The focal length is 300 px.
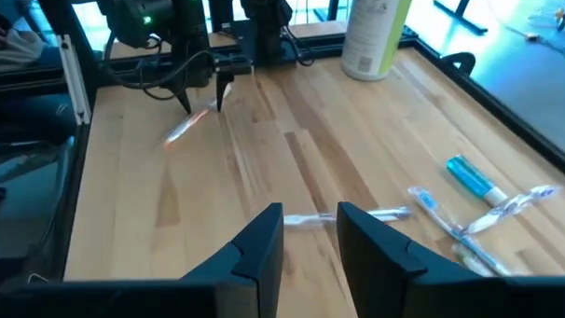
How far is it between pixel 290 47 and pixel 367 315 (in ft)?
2.18

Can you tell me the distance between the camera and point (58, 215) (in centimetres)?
39.9

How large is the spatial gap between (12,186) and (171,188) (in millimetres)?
1514

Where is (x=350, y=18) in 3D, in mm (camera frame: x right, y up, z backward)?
(133, 276, -589)

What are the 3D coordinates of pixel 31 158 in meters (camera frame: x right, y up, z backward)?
(-0.980, 0.003, -1.172)

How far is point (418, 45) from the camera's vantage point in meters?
0.74

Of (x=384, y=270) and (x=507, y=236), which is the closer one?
(x=384, y=270)

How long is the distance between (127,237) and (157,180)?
0.306ft

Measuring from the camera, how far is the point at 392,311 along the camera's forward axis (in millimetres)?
63

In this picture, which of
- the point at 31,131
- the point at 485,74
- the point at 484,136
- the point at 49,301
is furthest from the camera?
the point at 485,74

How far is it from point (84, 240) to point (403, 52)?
74.2 centimetres

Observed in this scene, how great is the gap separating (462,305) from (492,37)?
11.569 ft

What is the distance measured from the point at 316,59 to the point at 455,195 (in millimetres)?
417

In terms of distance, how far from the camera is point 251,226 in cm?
8.2

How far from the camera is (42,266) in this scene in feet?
1.07

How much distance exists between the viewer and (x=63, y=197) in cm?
41.9

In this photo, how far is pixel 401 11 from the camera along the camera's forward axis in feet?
1.76

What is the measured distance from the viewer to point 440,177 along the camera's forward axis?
1.529 ft

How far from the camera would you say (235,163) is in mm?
473

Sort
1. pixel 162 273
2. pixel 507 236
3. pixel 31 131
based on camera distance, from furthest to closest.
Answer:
pixel 31 131, pixel 507 236, pixel 162 273

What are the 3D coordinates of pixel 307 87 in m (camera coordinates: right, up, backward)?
(0.051, 0.147, -0.618)

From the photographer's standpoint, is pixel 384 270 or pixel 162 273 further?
pixel 162 273

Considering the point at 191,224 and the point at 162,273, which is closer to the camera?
the point at 162,273
